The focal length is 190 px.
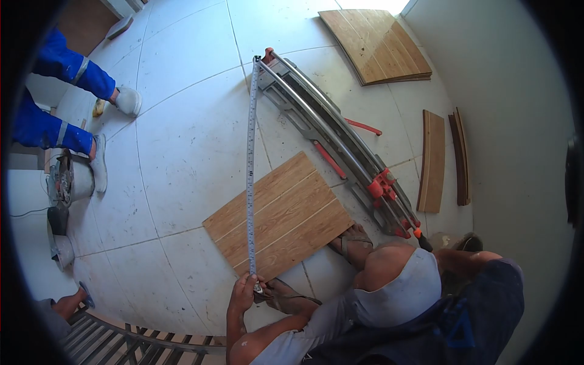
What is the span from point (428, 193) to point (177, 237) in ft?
3.166

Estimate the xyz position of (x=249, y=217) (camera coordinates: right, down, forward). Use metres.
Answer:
(-0.114, 0.093, 0.456)

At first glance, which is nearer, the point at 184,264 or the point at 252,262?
the point at 252,262

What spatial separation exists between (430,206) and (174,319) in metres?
1.254

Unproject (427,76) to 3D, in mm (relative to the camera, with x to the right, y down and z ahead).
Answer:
(608, -481, 602)

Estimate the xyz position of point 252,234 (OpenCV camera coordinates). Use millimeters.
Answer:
(-112, 137, 463)

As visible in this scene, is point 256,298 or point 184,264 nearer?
point 256,298

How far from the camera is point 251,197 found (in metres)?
0.450

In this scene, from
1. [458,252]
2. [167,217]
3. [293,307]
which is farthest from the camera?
[167,217]

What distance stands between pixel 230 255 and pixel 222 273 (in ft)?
0.328

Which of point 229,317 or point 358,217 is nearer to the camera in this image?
point 229,317

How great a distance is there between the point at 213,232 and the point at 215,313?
38.4 cm

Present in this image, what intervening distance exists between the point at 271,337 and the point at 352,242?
37.5cm

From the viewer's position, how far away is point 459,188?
60.4 centimetres

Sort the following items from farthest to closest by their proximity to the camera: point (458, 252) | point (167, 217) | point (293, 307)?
point (167, 217) → point (293, 307) → point (458, 252)

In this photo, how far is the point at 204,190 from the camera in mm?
565

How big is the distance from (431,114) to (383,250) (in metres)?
0.690

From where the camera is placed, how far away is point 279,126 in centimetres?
57.9

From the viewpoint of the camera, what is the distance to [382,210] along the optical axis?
1.857 feet

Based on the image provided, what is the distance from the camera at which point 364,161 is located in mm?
567

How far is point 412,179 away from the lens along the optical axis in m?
0.601

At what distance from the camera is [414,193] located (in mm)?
600

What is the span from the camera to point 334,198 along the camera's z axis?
0.556 m
